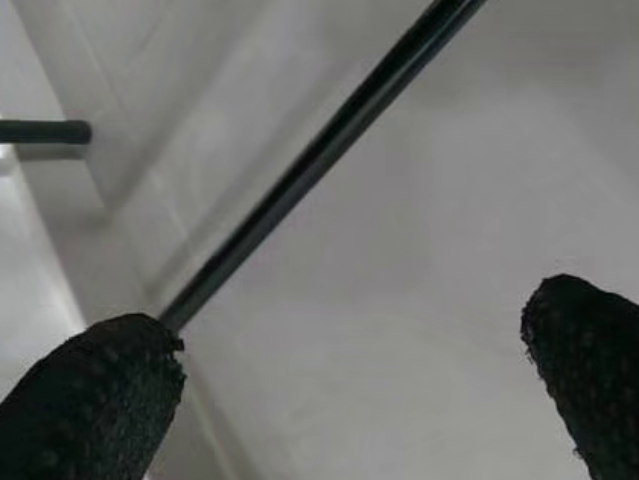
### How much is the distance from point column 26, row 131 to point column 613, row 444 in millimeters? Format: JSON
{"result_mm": 728}

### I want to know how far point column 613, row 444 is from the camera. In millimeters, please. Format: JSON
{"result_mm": 75}

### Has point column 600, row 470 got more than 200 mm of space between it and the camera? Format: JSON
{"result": false}

